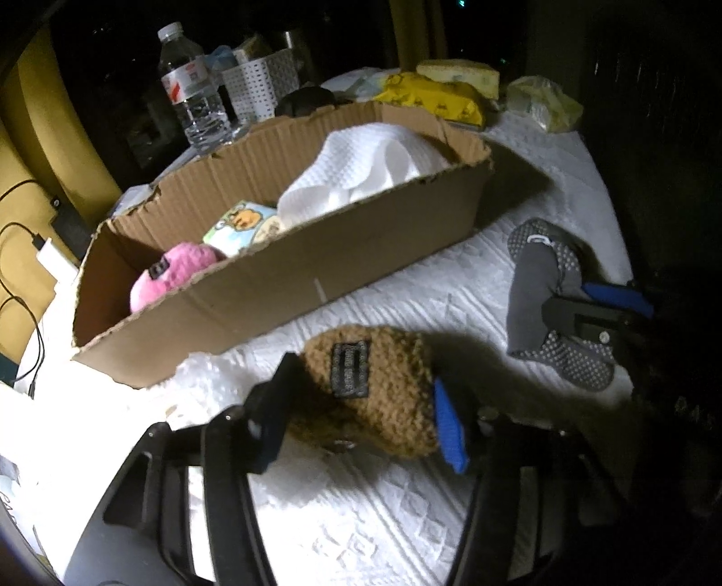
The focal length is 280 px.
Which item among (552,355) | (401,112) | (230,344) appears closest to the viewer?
(552,355)

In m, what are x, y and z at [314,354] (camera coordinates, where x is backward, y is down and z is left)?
(-0.108, 0.026, 0.018)

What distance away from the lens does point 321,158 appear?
15.7cm

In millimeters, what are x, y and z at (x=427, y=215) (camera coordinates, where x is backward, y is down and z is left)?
(-136, -39, -35)

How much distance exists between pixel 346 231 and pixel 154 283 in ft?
0.414

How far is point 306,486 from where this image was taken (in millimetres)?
88

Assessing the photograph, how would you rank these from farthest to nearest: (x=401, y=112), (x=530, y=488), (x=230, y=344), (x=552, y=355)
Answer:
(x=401, y=112) > (x=230, y=344) > (x=552, y=355) > (x=530, y=488)

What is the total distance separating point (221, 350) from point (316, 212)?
100 millimetres

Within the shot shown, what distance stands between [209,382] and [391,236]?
0.353 ft

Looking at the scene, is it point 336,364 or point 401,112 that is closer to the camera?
point 336,364

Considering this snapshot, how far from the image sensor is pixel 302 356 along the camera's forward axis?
0.365 feet

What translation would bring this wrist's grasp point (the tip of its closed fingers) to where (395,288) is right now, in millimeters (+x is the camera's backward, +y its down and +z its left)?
(-35, -36, -22)

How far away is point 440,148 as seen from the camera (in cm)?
16.6

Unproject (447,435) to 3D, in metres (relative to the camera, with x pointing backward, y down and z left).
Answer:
(-0.079, 0.048, -0.029)

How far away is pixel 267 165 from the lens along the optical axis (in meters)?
0.193

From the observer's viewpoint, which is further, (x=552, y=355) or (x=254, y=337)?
(x=254, y=337)

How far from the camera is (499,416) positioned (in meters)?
0.072

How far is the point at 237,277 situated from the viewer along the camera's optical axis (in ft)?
0.344

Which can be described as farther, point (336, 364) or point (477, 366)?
point (477, 366)

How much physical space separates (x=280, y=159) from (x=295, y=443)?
0.641ft

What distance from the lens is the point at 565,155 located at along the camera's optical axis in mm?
250

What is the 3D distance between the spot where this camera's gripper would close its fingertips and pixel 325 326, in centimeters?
3.5

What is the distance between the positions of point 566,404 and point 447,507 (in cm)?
8.4

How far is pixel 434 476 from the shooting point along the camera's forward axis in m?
0.104

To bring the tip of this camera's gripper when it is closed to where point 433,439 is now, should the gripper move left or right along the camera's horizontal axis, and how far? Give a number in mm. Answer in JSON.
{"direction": "right", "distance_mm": 28}

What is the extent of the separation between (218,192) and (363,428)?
0.195 metres

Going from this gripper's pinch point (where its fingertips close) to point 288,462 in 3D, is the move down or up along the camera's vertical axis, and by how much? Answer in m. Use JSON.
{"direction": "down", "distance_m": 0.031}
